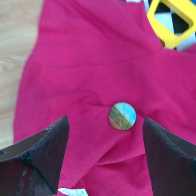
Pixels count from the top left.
**How far should I advance the hand so its fingertips are level with the garment at (184, 94)? Give it in inches.**
around 4.0 inches

**Would the tool's pointing direction hit within 2 inches of the brooch at (122, 116)?**
no

**How far past the fingertips, in the pointing direction, is the brooch at (122, 116)? Give it in inches.**
around 2.9 inches

**Should the hand be moved left or right to match up with the garment at (184, 94)?**
right

